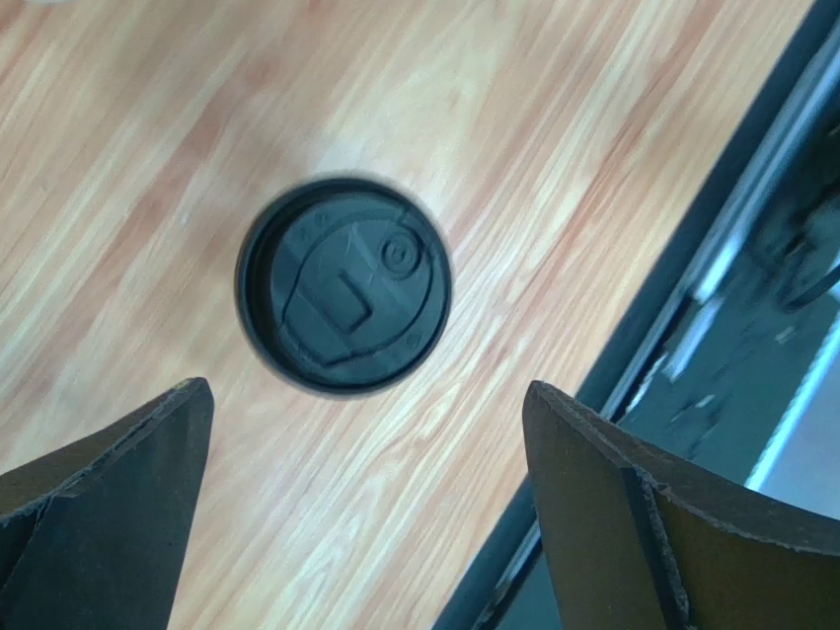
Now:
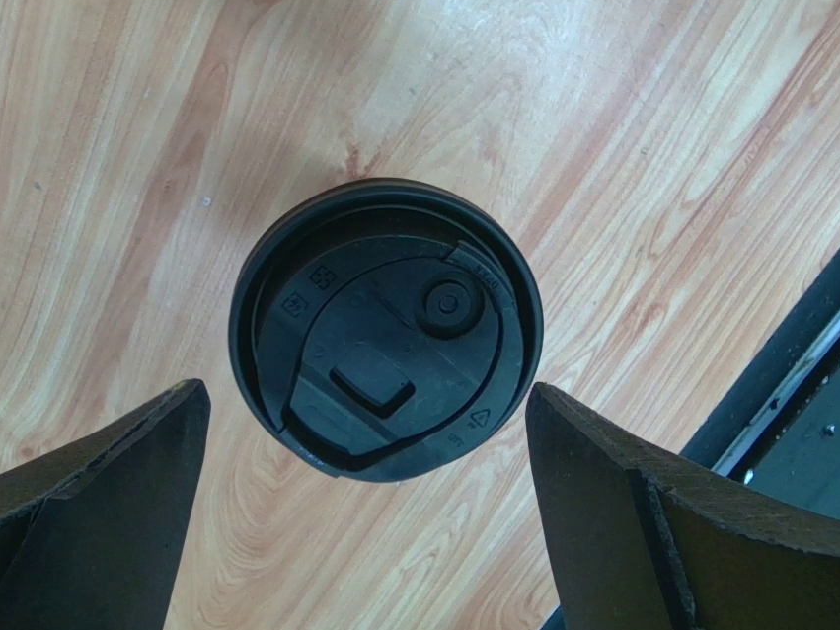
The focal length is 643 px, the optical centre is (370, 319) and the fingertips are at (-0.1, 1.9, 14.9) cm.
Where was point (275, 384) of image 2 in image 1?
[280, 292]
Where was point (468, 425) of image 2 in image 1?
[405, 346]
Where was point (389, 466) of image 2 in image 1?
[350, 369]
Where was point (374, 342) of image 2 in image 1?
[348, 274]
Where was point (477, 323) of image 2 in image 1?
[415, 271]
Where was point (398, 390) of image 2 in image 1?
[360, 313]
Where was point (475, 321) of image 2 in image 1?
[414, 269]
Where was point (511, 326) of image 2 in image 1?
[438, 277]
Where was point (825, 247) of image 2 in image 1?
[612, 318]
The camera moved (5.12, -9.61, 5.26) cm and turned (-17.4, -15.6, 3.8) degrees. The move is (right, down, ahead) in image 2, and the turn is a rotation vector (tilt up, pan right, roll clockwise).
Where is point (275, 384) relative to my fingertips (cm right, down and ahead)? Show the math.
In image 1: (280, 292)
Lens distortion: small
Corrected for the turn = (280, 292) rotated by (17.4, 15.6, -3.8) degrees = (449, 87)
Shift in y = 87 − 384 = -297 px
Pixels from centre = 87 − 319 = -232 px
Depth = (focal length × move down − pixels from centre × move ahead) / shift = (643 × (-9.61) − (-232) × 5.26) / (-297) = (-6179.23 − (-1220.32)) / (-297) = -4958.91 / (-297) = 16.7 cm
Right of the camera = (x − centre x) × depth / focal length = (275 − 370) × 16.7 / 643 = -2.5 cm
Down from the camera = (y − centre y) × depth / focal length = (384 − 319) × 16.7 / 643 = 1.7 cm
Offset = (right, down, depth) − fingertips = (-2.5, 1.7, 16.7) − (-0.1, 1.9, 14.9) = (-2.4, -0.2, 1.8) cm
Between the fingers? maybe
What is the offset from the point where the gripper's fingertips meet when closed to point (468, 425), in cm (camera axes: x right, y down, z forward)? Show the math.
In image 1: (405, 346)
Lens distortion: small
Corrected for the turn = (405, 346) rotated by (17.4, 15.6, -3.8) degrees = (589, 133)
Shift in y = 133 − 425 = -292 px
Pixels from centre = 133 − 319 = -186 px
Depth = (focal length × move down − pixels from centre × move ahead) / shift = (643 × (-9.61) − (-186) × 5.26) / (-292) = (-6179.23 − (-978.36)) / (-292) = -5200.87 / (-292) = 17.8 cm
Right of the camera = (x − centre x) × depth / focal length = (468 − 370) × 17.8 / 643 = 2.7 cm
Down from the camera = (y − centre y) × depth / focal length = (425 − 319) × 17.8 / 643 = 2.9 cm
Offset = (right, down, depth) − fingertips = (2.7, 2.9, 17.8) − (-0.1, 1.9, 14.9) = (2.8, 1.0, 2.9) cm
Between the fingers? no
